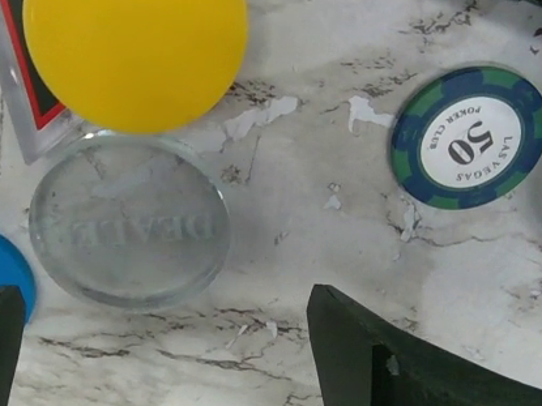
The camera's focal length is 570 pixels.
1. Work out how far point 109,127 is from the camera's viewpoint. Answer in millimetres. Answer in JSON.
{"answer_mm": 133}
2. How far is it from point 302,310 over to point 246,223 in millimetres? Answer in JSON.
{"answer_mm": 38}
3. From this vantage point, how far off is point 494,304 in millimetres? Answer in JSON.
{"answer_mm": 192}
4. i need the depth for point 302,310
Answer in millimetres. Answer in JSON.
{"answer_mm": 186}
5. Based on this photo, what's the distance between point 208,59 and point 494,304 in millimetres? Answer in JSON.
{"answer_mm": 125}
